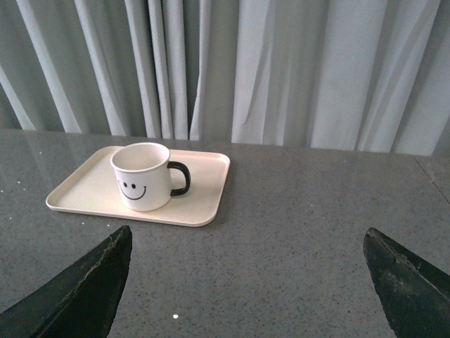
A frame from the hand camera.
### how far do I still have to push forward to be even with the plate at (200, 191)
Roughly 0.364 m

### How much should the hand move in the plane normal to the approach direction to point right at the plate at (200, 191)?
Left: 0.055 m; down: 0.225 m

